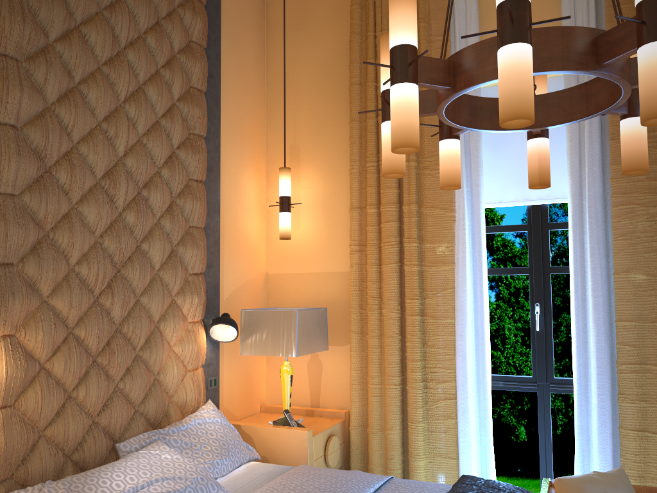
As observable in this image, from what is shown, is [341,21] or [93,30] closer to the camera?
[93,30]

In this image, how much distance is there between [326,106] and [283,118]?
37 centimetres

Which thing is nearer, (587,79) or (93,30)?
(93,30)

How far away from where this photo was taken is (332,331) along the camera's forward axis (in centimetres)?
421

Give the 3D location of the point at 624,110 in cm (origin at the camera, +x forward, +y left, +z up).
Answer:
(207, -108, 54)

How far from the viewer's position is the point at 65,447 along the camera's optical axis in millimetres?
2586

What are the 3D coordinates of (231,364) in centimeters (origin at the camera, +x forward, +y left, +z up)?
(398, 68, -74)

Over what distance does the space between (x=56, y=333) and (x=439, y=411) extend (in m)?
2.37

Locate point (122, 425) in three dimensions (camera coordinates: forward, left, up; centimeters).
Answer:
(290, 105, -85)

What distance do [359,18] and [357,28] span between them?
79mm

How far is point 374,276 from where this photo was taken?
388 cm

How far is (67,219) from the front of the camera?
264 cm

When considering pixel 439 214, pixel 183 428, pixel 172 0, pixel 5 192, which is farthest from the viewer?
pixel 439 214

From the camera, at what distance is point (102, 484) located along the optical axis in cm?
245

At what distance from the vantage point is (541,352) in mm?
3842

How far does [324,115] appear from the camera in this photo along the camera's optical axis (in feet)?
14.2

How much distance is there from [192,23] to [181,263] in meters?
1.51

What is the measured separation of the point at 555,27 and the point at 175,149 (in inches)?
93.4

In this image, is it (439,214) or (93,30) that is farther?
(439,214)

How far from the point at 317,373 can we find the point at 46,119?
254 cm

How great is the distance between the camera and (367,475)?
2978 millimetres

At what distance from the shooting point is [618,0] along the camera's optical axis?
183 centimetres

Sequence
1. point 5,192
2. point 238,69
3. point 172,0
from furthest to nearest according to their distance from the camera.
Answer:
point 238,69, point 172,0, point 5,192
